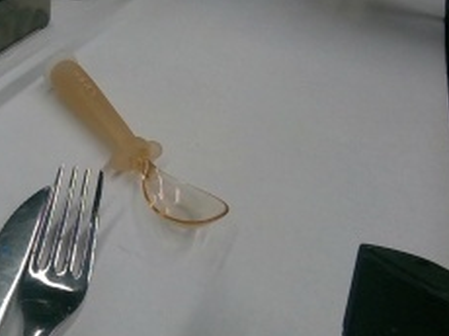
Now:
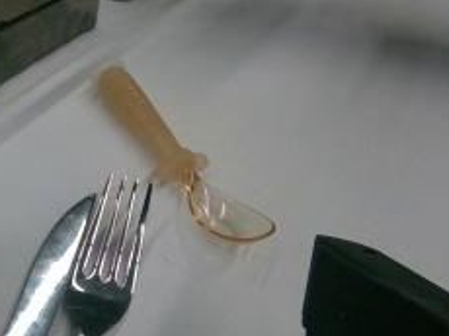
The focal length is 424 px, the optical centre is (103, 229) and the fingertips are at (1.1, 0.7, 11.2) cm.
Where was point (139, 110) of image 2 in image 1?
[92, 102]
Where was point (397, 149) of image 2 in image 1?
[351, 128]
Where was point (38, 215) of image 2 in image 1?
out of view
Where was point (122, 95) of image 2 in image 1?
[74, 88]
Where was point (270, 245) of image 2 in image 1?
[227, 227]
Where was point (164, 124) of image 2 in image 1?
[117, 114]
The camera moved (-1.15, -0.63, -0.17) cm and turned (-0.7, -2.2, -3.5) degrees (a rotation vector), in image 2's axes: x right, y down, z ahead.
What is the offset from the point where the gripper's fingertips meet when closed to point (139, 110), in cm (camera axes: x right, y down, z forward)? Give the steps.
In image 1: (92, 102)
Lens distortion: small
With the camera's turn undone = (92, 102) rotated by (0.7, 2.2, 3.5) degrees = (116, 96)
Shift in x = 116 − 139 = -23 px
Pixels from centre = 116 − 103 = 13 px
Depth = (focal length × move right − pixels from centre × move ahead) / shift = (424 × (-1.15) − 13 × (-0.17)) / (-23) = (-487.6 − (-2.21)) / (-23) = -485.39 / (-23) = 21.1 cm
Right of the camera = (x − centre x) × depth / focal length = (139 − 103) × 21.1 / 424 = 1.8 cm
Down from the camera = (y − centre y) × depth / focal length = (110 − 229) × 21.1 / 424 = -5.9 cm
Offset = (right, down, depth) − fingertips = (1.8, -5.9, 21.1) − (1.1, 0.7, 11.2) = (0.7, -6.6, 9.9) cm
Is that point where the fingertips would close? no
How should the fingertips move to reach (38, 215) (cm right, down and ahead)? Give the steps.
In image 1: out of view, so can't triangulate
Depth by eye ≈ 17.6 cm
Right of the camera = (x − centre x) × depth / focal length = (38 − 103) × 17.6 / 424 = -2.7 cm
Down from the camera = (y − centre y) × depth / focal length = (215 − 229) × 17.6 / 424 = -0.6 cm
Offset = (right, down, depth) − fingertips = (-2.7, -0.6, 17.6) − (1.1, 0.7, 11.2) = (-3.8, -1.3, 6.4) cm
Is that point where the fingertips would close? no
